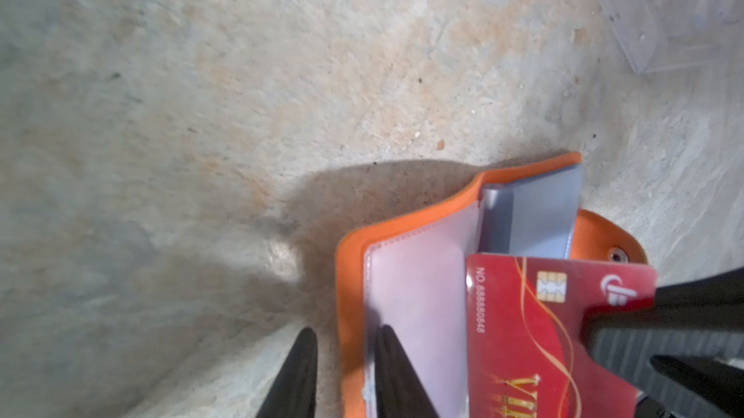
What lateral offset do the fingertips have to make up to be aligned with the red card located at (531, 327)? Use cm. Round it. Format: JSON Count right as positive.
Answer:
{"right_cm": 7}
